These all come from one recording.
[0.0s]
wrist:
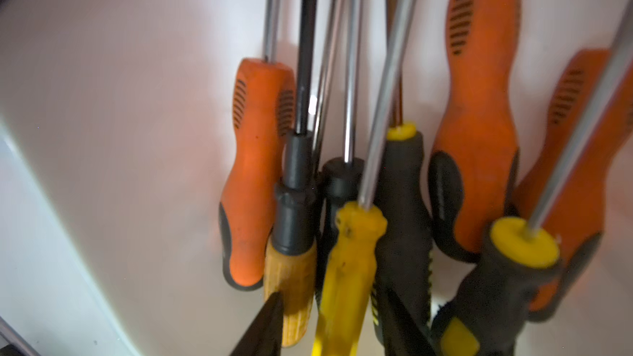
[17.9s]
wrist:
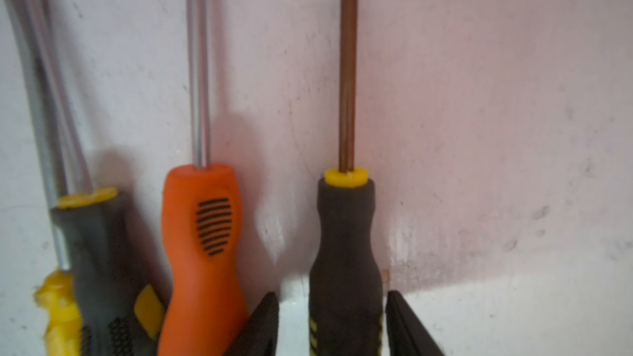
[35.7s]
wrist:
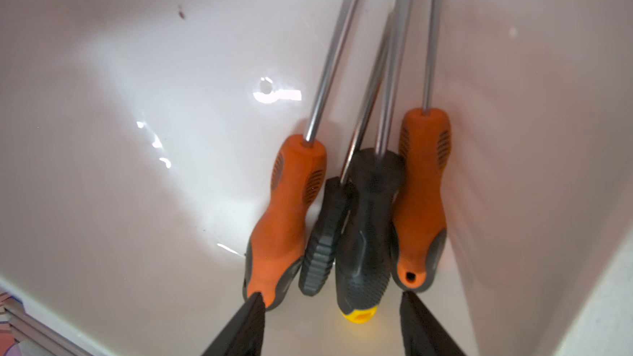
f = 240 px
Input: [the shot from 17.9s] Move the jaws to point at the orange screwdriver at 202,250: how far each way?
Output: left by 4.1 centimetres; up by 3.5 centimetres
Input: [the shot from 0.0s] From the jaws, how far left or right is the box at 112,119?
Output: left by 6.7 centimetres
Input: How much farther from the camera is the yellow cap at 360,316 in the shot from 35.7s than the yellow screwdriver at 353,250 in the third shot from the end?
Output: 4.2 centimetres
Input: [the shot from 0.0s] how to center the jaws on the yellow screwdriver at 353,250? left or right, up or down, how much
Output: right by 0.4 centimetres; up by 2.9 centimetres
